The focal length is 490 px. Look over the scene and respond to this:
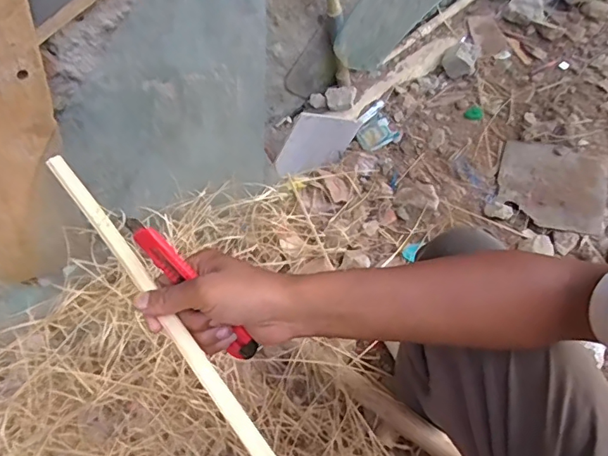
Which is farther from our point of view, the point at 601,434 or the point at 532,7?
the point at 532,7

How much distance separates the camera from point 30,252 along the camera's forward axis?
983mm

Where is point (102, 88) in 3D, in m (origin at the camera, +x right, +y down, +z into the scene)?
(-0.350, -0.244, 0.876)

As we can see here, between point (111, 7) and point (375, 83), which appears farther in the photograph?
point (375, 83)

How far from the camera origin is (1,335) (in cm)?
94.4

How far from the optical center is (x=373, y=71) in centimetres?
121.2

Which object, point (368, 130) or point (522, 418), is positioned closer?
point (522, 418)

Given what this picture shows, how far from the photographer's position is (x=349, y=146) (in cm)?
113.6

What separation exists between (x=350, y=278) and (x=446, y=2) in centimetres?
111.0

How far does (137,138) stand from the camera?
0.931m

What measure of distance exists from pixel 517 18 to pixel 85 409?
1324 mm

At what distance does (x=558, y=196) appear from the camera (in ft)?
3.302

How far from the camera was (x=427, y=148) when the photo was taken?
1.130 m

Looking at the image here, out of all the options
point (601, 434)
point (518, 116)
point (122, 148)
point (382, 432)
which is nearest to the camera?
point (601, 434)

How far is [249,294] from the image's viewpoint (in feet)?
1.208

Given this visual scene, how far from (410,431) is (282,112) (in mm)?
750

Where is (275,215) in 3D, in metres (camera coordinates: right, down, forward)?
(-0.055, -0.026, 0.980)

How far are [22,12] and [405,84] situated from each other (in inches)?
31.41

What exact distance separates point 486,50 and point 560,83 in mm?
191

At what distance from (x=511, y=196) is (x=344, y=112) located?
426mm

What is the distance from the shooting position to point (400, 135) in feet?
3.761

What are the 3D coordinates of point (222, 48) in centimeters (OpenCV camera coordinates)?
(-14.4, -32.1, 88.9)

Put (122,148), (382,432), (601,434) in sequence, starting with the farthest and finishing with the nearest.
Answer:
1. (122,148)
2. (382,432)
3. (601,434)
